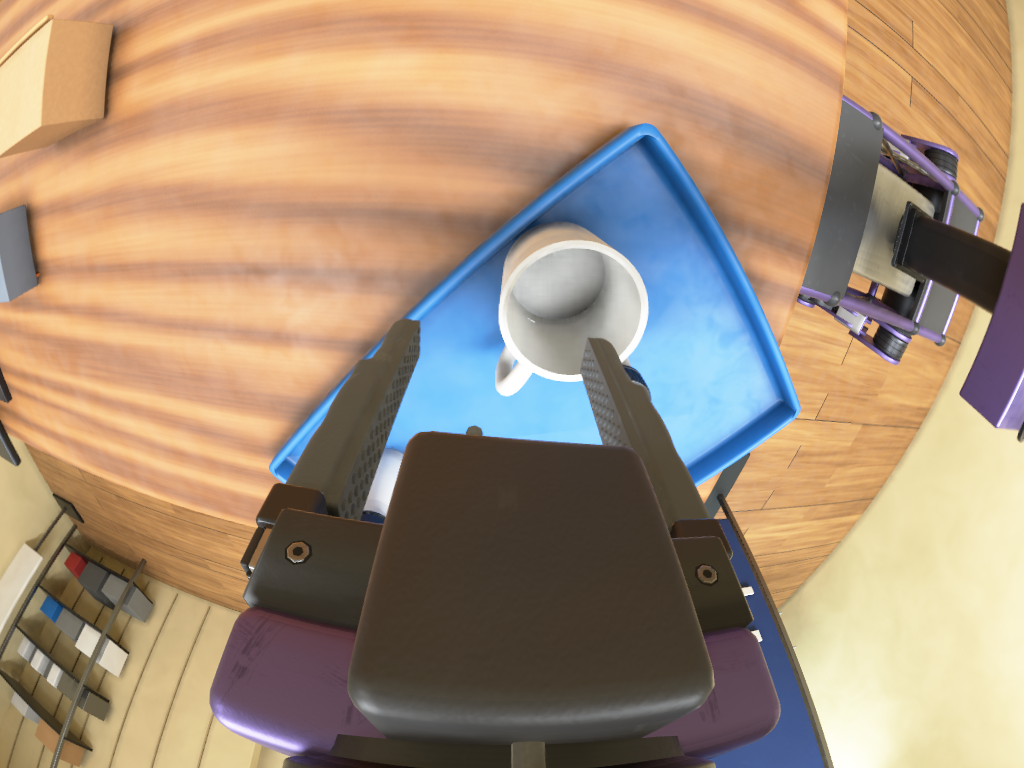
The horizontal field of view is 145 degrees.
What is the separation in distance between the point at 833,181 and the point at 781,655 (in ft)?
3.957

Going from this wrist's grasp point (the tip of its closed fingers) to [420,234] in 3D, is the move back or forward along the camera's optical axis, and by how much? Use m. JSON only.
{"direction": "forward", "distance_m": 0.103}

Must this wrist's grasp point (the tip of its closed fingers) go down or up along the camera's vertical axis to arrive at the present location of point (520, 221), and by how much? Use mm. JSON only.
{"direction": "up", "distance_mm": 85}

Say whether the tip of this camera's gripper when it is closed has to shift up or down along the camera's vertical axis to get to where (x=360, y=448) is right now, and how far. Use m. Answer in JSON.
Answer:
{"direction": "down", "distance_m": 0.031}

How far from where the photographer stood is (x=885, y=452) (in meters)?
1.452

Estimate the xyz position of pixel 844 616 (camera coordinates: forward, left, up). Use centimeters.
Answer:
(161.7, -209.0, -146.2)

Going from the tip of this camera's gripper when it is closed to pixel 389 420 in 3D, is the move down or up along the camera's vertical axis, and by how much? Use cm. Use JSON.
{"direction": "down", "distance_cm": 2.7}

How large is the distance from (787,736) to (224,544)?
257.4cm

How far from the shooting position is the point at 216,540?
1702mm

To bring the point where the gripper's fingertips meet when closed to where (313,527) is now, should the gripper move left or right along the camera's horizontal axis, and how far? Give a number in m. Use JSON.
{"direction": "left", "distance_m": 0.029}

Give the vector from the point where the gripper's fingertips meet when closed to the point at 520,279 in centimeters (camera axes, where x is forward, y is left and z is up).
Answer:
(10.8, -1.0, 5.7)

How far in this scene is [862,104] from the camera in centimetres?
69.6

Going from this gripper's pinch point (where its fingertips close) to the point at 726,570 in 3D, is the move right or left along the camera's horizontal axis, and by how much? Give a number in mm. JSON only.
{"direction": "right", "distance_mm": 42}

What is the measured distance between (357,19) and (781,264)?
0.380 m

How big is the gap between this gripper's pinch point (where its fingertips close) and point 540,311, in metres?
0.129

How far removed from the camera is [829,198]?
1.335ft

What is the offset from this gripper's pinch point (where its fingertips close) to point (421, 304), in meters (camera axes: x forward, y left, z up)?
(0.098, 0.057, 0.038)

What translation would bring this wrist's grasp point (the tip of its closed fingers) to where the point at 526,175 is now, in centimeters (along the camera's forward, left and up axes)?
(8.3, -1.4, 12.7)

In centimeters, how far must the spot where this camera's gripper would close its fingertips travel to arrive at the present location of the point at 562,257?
12.9

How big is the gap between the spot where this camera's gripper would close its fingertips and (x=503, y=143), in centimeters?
16.2
